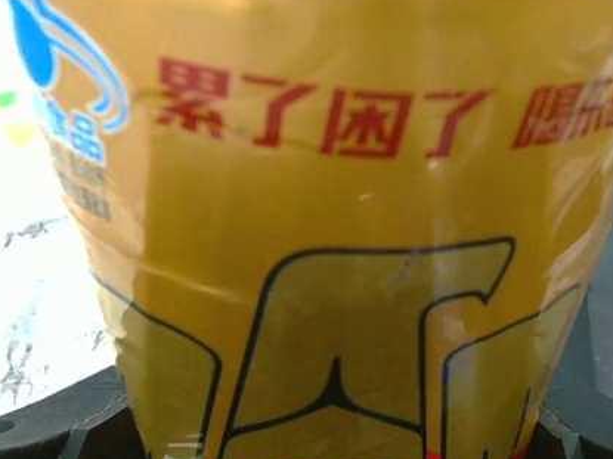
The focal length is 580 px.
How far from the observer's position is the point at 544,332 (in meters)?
0.071

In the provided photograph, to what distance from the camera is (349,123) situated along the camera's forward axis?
0.053m

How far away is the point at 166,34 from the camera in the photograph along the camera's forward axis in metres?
0.051

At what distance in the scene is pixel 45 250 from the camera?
1.537 feet

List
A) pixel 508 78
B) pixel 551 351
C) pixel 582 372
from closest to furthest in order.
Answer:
pixel 508 78 → pixel 551 351 → pixel 582 372

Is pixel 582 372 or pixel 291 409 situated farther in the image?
pixel 582 372

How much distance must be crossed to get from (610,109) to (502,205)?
1.6cm

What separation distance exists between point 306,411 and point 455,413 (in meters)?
0.019

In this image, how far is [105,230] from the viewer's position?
0.209 feet

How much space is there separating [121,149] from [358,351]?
0.032 meters

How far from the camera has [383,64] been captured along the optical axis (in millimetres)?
51

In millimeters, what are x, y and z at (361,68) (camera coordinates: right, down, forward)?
(5, -14, 51)

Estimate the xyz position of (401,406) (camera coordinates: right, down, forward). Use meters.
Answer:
(0.011, 0.021, 0.067)

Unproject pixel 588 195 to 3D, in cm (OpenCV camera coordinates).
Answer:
(3.2, -0.4, 6.3)

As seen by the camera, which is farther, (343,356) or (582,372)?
(582,372)

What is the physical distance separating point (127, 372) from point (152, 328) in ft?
0.038

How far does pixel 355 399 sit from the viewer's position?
0.217ft

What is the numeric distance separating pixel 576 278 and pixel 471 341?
1.7 centimetres

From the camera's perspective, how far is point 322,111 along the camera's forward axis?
0.172 feet

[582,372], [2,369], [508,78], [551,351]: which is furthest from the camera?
[582,372]

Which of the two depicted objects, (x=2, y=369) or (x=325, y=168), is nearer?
(x=325, y=168)

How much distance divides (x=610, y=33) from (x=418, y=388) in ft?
0.142

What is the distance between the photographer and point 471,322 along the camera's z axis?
0.210ft
